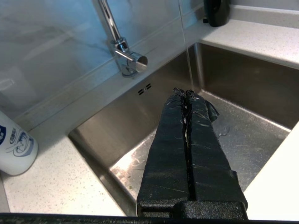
1. How much distance separates the camera from the sink at (x=253, y=77) in m?
The distance from the camera to the sink at (x=253, y=77) comes out to 0.57 metres.
2. i need the depth for point (x=72, y=125)
Give it in m.
The range from the camera to point (x=72, y=125) is 0.53 metres.
3. Give me the direct distance from point (x=32, y=199) to the sink at (x=253, y=77). Give it in m.
The actual distance between point (x=32, y=199) and the sink at (x=253, y=77) is close to 0.62 metres.
4. Find the depth of point (x=285, y=157). Give it in m.
The range from the camera to point (x=285, y=157) is 0.31 metres.
